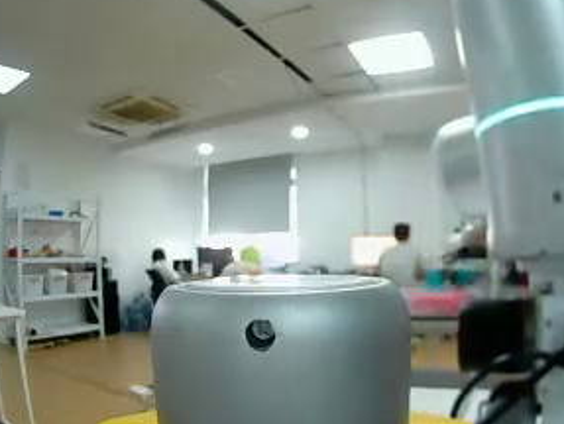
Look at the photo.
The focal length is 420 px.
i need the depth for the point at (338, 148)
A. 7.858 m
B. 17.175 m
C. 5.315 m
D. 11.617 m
C. 5.315 m

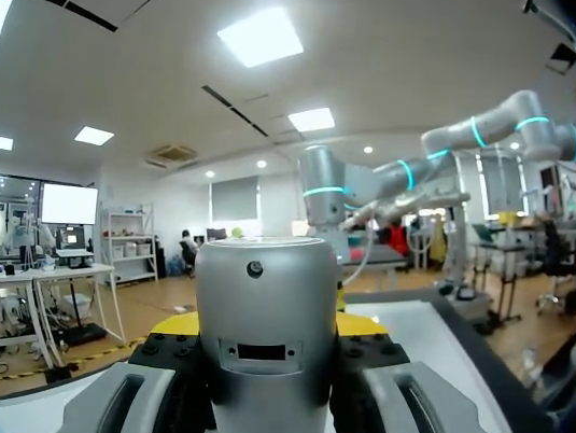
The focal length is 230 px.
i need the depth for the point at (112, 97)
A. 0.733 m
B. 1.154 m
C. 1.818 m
C. 1.818 m

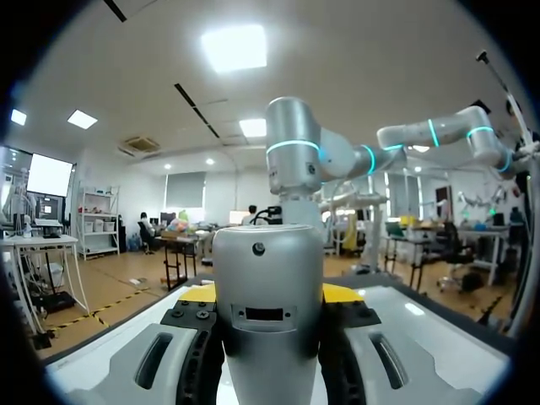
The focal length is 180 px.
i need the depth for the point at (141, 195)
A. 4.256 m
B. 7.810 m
A. 4.256 m

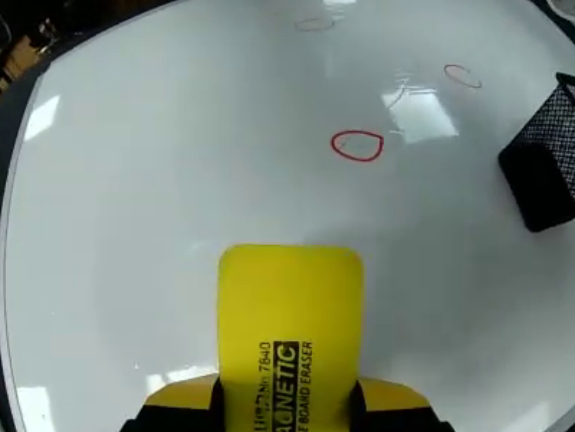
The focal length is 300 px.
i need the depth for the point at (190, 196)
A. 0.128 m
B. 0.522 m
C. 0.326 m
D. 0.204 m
D. 0.204 m

